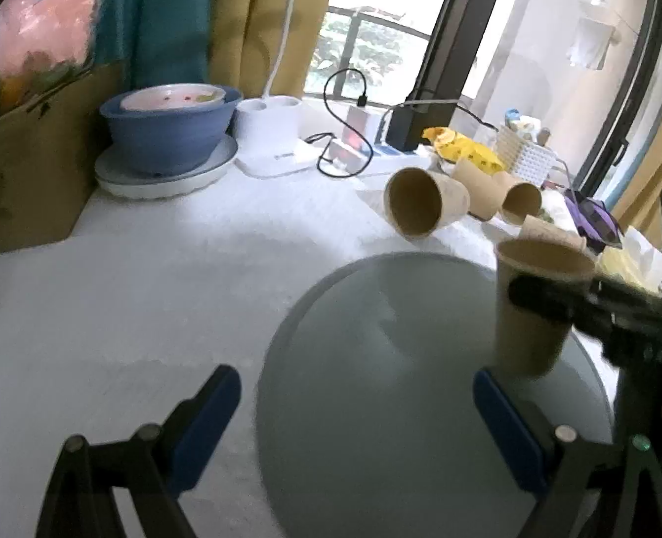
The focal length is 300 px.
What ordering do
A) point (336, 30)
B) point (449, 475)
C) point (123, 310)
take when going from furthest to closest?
point (336, 30)
point (123, 310)
point (449, 475)

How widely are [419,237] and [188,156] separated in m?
0.250

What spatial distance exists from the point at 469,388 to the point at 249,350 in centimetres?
15.0

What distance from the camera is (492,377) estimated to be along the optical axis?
3.63 inches

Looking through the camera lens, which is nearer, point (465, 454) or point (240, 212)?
point (465, 454)

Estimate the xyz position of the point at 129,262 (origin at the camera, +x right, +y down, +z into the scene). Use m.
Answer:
(-0.162, -0.008, 0.204)

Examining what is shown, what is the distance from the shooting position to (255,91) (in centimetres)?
34.1

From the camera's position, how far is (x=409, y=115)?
39.6cm

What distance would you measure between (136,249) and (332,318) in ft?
0.565

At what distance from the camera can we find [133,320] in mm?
171

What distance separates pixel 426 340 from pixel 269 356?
0.112 meters

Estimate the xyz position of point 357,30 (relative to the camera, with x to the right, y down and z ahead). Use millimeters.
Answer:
(126, -1446, 1411)

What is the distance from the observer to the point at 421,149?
46.5cm

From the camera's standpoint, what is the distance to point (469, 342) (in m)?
0.215

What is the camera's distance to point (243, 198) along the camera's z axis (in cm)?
29.7

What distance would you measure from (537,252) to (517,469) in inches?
6.95

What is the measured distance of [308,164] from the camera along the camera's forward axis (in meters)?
0.372

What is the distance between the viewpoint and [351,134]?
390 millimetres

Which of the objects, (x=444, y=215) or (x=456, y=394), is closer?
(x=456, y=394)

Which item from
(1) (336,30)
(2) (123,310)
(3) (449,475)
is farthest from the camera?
(1) (336,30)

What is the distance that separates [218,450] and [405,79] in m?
2.124

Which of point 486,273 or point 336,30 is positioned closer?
point 486,273

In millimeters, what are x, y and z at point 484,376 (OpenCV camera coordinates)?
(56, 39, 96)
